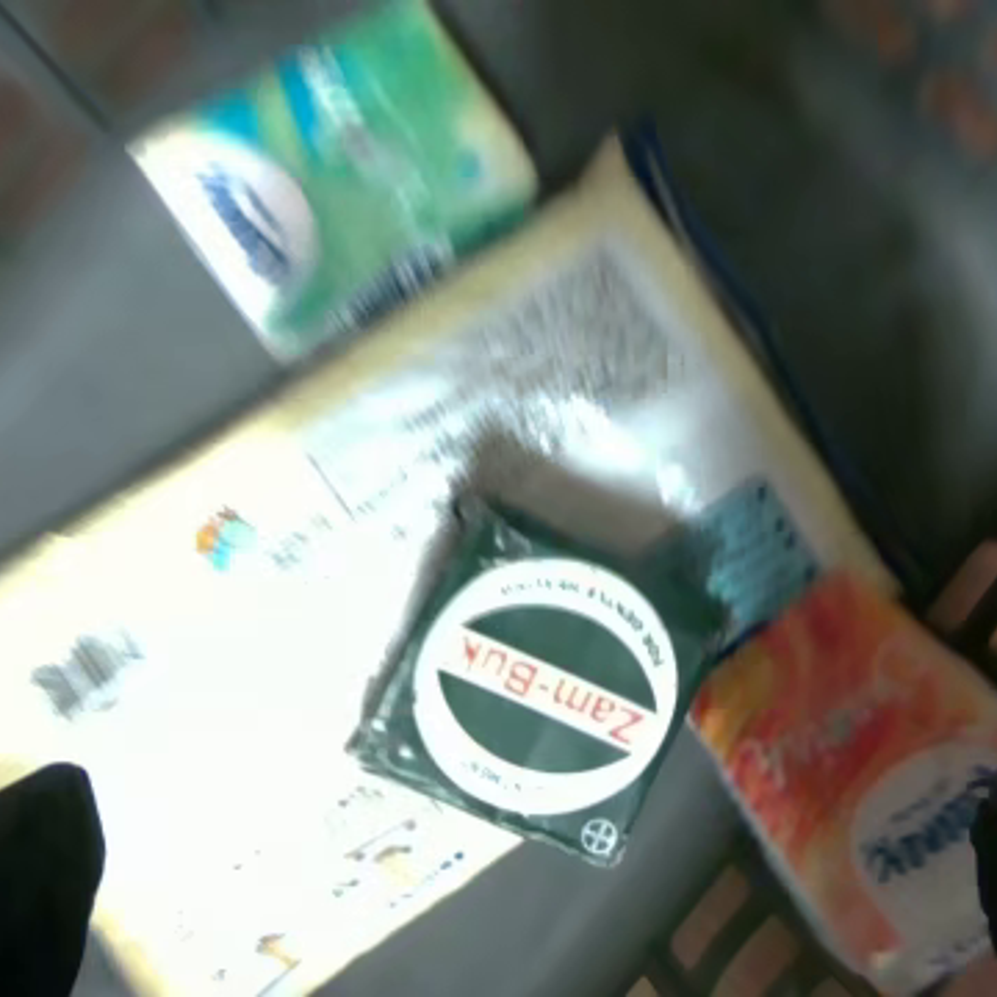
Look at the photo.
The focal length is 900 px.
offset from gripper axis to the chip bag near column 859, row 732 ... Right by 6.7 centimetres and down by 5.0 centimetres
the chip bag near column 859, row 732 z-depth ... 18.1 centimetres
